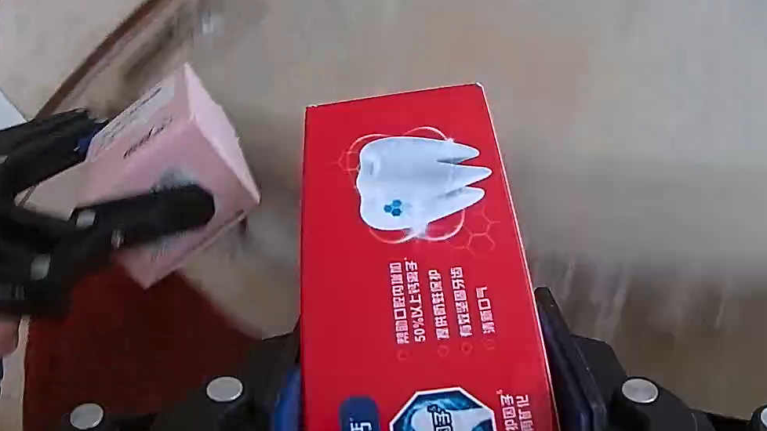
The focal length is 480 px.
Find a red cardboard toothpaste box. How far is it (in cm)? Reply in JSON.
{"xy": [426, 304], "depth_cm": 8.5}
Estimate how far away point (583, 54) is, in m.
0.21
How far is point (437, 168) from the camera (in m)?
0.10
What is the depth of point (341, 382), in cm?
7.7
